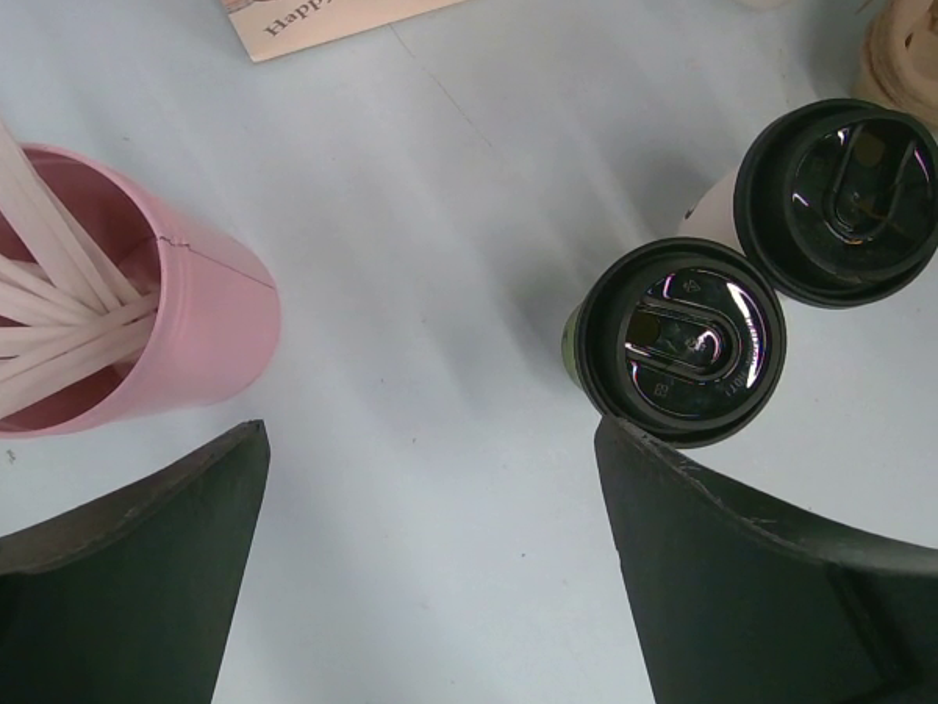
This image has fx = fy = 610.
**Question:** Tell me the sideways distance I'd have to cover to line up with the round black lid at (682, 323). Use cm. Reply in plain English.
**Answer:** The arm's lateral step to align the jaws with the round black lid at (682, 323) is 10 centimeters right.

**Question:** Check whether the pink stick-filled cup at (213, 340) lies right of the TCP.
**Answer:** No.

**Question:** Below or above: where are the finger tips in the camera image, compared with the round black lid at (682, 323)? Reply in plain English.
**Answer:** The finger tips appear below the round black lid at (682, 323) in the camera image.

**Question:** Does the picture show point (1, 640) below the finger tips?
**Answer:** Yes.

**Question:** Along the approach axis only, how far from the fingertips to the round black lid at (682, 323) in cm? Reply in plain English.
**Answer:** For the fingertips to be even with the round black lid at (682, 323), the arm must advance 9 centimeters.

